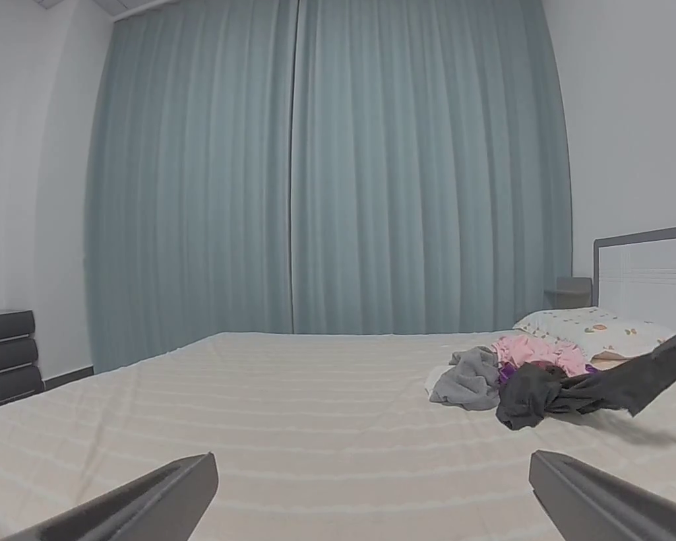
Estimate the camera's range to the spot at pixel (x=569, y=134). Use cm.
172.2 cm, roughly.
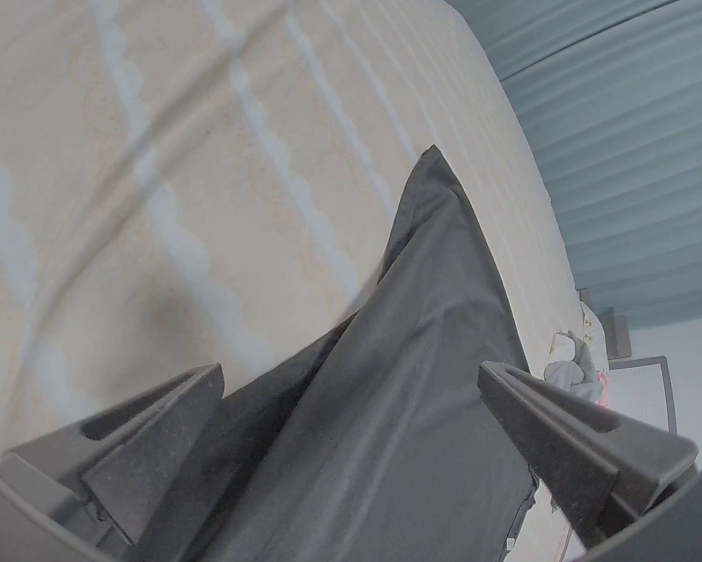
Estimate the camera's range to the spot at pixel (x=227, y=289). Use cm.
12.8 cm, roughly.
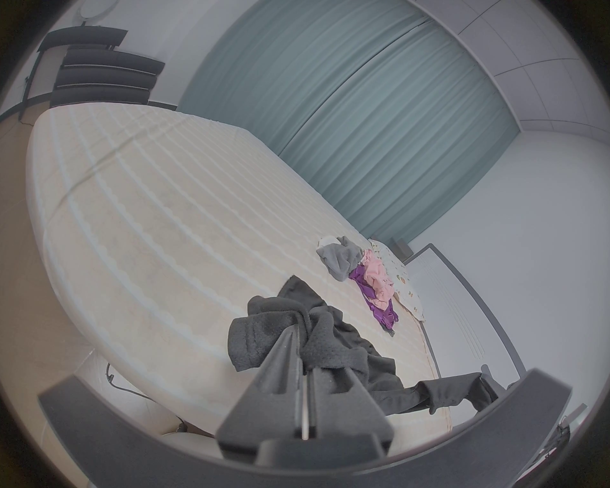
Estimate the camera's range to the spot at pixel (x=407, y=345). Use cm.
62.9 cm, roughly.
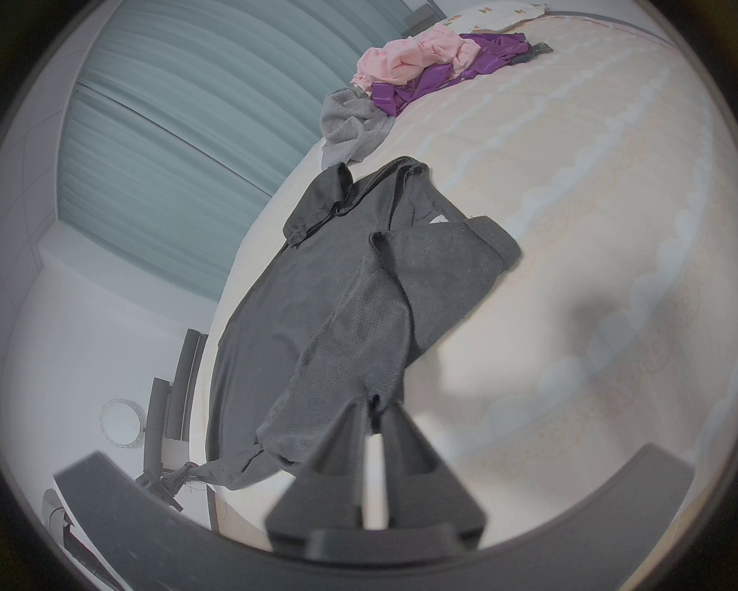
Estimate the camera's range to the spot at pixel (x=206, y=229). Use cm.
144.8 cm, roughly.
